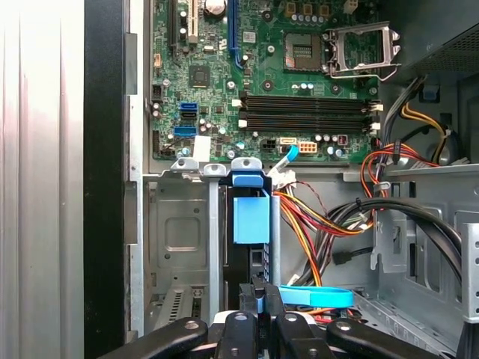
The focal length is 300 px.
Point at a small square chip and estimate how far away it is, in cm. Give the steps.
Position in the image: (200, 78)
Edges: (199, 66), (199, 87)
Size in the image = 87 − 66 = 21 px
Physical size ≈ 2.3 cm
Distance from the camera = focal length × physical size / size in the image = 300 × 2.3 / 21 = 32.9 cm
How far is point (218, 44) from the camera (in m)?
0.308
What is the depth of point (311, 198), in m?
0.329
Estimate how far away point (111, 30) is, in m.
0.144
